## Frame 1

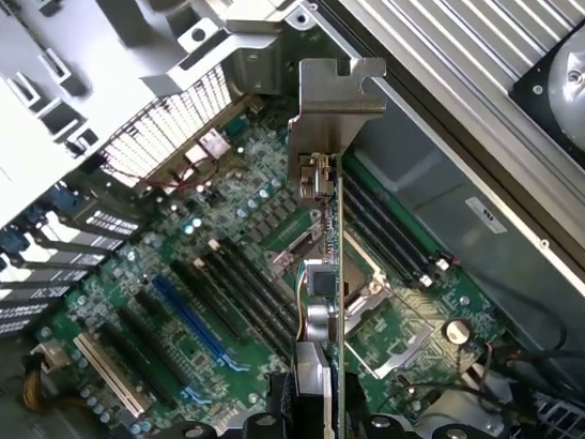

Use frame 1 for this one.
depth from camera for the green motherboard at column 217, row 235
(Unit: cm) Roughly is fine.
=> 38
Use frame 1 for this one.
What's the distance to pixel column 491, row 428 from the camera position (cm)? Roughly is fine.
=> 37
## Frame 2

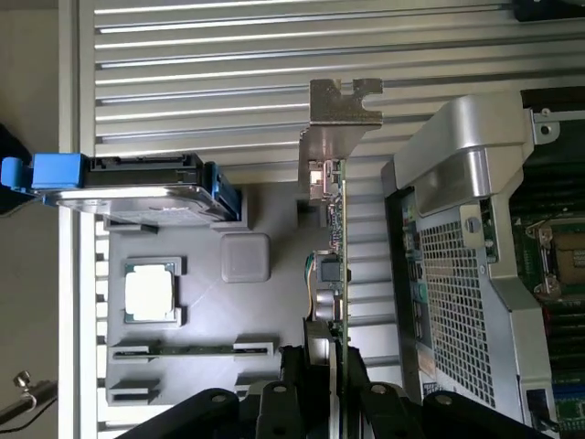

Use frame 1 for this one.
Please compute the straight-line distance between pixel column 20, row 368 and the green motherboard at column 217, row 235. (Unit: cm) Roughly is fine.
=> 19
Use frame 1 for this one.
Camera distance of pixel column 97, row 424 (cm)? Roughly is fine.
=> 35
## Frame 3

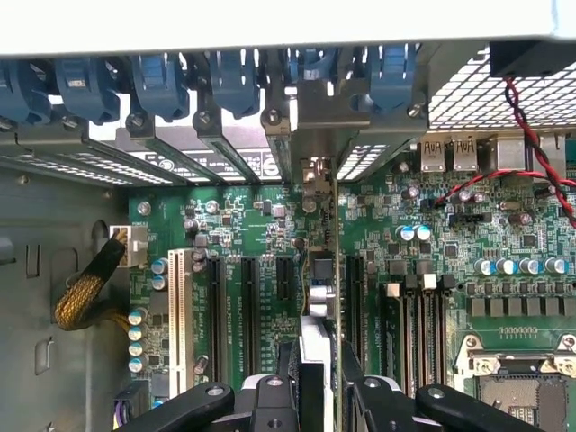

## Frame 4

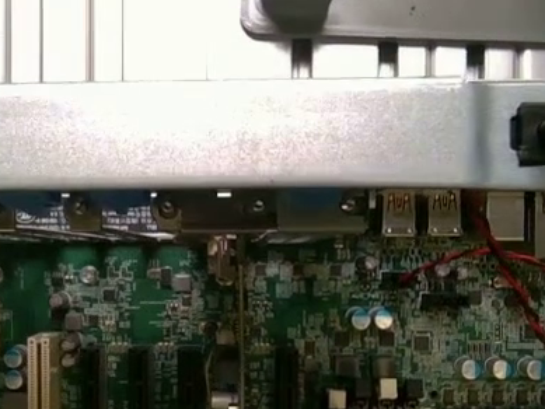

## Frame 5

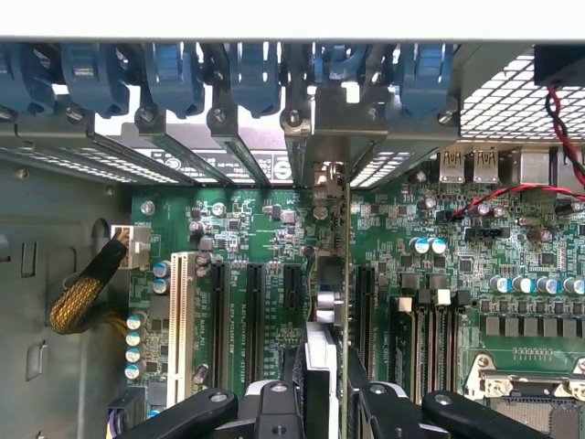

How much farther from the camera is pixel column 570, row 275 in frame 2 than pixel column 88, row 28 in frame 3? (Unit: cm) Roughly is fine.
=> 27
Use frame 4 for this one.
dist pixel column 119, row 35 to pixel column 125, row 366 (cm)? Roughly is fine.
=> 15
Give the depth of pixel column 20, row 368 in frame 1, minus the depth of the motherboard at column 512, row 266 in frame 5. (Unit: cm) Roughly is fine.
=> 13
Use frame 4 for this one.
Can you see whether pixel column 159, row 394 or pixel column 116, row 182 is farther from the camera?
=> pixel column 159, row 394
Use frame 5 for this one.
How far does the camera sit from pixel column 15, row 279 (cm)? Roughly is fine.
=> 14
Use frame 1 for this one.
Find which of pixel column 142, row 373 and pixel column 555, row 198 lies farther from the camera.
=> pixel column 555, row 198
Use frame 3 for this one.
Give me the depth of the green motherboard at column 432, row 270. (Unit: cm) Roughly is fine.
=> 21
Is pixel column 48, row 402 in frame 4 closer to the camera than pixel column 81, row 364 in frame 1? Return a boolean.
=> true
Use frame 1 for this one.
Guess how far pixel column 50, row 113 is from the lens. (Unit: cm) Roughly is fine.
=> 37
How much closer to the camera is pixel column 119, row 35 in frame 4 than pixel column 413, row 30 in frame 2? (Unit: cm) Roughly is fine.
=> 13
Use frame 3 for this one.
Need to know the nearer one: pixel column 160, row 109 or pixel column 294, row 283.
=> pixel column 160, row 109
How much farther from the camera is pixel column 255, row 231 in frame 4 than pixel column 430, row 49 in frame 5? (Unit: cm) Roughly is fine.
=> 5
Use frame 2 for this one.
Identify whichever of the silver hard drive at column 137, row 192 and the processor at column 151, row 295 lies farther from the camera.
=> processor
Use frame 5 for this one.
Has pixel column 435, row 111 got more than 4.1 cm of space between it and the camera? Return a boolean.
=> true
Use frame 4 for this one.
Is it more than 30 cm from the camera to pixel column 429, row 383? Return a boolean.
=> false
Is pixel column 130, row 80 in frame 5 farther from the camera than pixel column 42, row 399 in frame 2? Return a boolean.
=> false
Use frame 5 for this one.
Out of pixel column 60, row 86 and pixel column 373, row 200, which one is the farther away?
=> pixel column 373, row 200
